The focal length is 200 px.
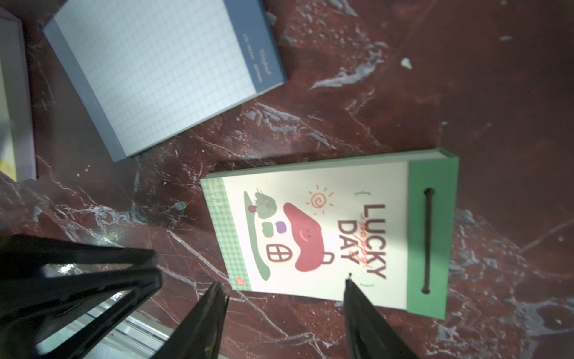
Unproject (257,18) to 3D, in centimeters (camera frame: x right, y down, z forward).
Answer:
(-1.2, -7.1, 9.7)

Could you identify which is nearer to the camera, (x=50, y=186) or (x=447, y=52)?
(x=447, y=52)

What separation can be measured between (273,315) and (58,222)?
0.859 feet

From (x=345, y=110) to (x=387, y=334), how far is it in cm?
9.6

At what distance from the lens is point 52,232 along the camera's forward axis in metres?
0.242

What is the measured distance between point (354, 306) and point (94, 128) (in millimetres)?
223

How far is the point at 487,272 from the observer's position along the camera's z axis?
4.83 inches

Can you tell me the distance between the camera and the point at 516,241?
0.113 m

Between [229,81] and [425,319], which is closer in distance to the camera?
[229,81]

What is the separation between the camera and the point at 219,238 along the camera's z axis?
0.153 m

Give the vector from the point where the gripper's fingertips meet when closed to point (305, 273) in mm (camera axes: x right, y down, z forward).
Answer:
(16, 15, 50)

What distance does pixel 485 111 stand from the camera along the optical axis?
0.097 metres

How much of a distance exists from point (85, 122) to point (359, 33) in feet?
0.710

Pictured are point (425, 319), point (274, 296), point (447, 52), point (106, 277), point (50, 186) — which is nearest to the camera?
point (447, 52)

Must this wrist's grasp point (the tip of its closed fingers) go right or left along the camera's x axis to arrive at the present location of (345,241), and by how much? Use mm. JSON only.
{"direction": "right", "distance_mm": 39}

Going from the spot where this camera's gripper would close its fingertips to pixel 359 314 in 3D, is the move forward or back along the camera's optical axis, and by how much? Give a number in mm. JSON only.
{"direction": "back", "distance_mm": 20}

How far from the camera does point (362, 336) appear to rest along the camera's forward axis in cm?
7.4

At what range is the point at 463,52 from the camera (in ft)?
0.303

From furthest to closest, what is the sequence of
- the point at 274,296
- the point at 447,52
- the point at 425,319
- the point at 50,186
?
the point at 50,186 > the point at 274,296 > the point at 425,319 > the point at 447,52

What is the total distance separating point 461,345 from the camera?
0.144m

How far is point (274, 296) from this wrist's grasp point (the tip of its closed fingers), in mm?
97

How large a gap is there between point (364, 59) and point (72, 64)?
7.47 inches

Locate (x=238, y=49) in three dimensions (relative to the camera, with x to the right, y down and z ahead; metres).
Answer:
(-0.022, -0.061, 0.104)

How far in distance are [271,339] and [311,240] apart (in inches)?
5.16

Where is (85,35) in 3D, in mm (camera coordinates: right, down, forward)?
(-125, -83, 127)

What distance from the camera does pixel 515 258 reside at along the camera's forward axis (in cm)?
11.6
